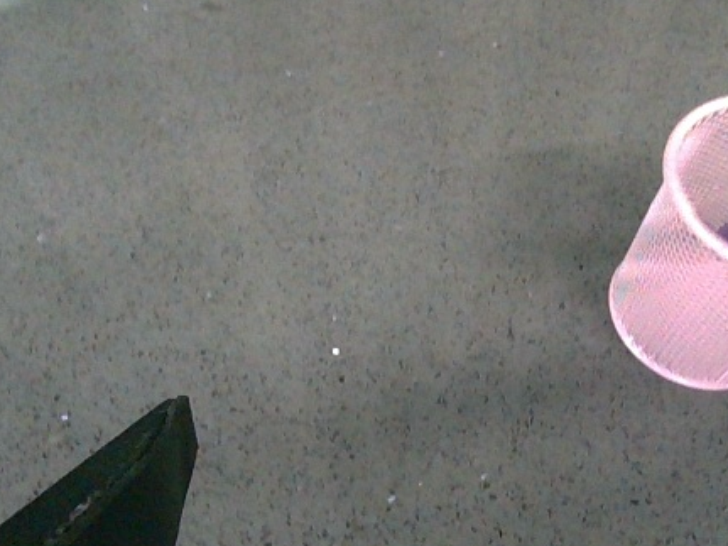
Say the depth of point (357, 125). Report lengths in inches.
About 15.4 in from the camera.
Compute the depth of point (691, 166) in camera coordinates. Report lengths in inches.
10.1 in, roughly.
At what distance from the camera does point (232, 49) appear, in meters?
0.436 m.
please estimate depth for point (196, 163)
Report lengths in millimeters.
About 380 mm from the camera.
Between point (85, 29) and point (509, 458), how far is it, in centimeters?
Around 38.3 cm.
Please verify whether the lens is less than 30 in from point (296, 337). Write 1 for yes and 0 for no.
1
